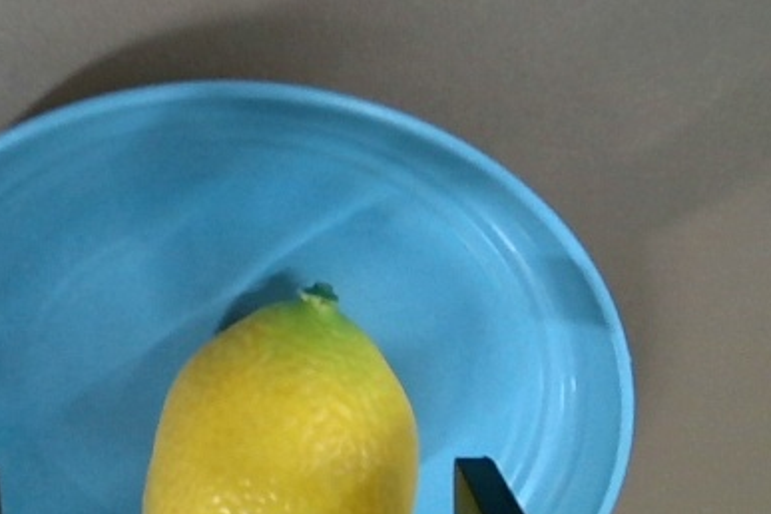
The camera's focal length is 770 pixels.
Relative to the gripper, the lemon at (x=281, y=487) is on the right.
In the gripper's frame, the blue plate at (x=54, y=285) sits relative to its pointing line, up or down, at 1.2 in up.
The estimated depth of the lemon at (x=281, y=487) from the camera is 6.3 in.
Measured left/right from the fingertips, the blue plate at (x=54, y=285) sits 1.8 in to the left.
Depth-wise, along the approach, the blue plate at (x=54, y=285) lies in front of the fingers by 1.5 in.
